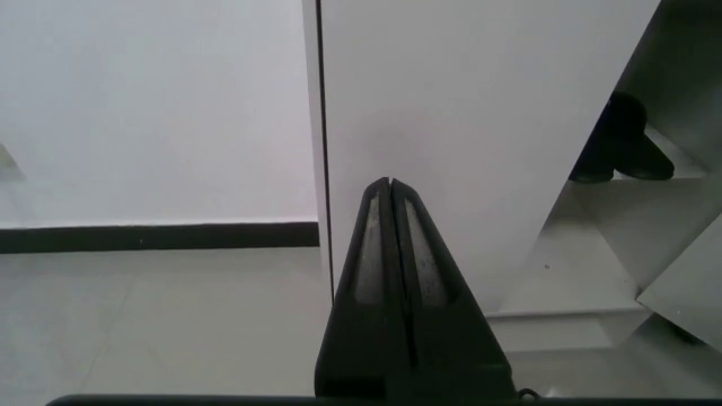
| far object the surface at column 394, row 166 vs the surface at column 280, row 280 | The surface at column 280, row 280 |
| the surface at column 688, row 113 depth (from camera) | 50 centimetres |
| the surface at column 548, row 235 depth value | 66 centimetres |
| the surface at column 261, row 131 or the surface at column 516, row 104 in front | The surface at column 516, row 104 |
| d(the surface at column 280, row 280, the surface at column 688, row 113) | 72 centimetres |
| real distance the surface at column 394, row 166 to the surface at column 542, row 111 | 13 centimetres |
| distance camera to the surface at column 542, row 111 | 31 centimetres |
